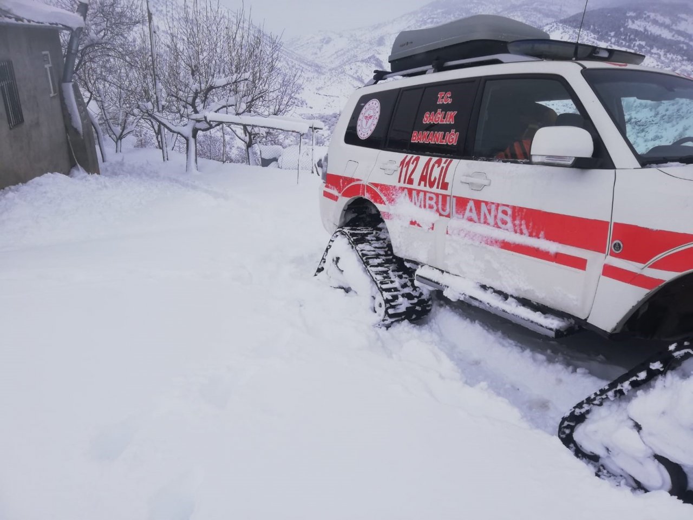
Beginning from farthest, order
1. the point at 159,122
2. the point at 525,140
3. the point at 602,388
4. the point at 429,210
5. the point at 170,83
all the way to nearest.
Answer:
the point at 170,83, the point at 159,122, the point at 429,210, the point at 525,140, the point at 602,388

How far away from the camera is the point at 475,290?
304 cm

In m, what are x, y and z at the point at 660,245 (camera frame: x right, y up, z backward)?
(1.53, 0.07, -2.03)

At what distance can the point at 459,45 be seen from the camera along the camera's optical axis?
3.43 metres

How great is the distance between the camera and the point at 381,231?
4398mm

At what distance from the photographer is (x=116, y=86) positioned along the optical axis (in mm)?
28891

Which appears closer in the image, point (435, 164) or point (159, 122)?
point (435, 164)

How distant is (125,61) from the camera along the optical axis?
782 inches

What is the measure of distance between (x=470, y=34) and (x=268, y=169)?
1208cm

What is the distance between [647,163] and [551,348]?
5.68ft

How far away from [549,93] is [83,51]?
2221cm

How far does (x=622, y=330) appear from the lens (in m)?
2.34

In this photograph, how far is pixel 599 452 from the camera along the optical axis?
84.8 inches

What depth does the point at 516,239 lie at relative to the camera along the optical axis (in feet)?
8.96

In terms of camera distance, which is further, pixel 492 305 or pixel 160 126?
pixel 160 126

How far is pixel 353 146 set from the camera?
4348 millimetres

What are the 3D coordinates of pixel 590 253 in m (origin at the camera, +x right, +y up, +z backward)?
(1.37, 0.04, -2.34)

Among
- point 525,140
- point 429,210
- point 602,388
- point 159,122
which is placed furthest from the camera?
point 159,122

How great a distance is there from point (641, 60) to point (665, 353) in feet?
8.69

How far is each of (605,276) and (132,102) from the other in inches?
1223

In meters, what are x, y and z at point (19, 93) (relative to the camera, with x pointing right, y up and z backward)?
(-8.62, 4.38, -10.99)

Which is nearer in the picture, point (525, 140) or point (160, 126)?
point (525, 140)

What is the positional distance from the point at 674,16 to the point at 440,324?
2056 inches
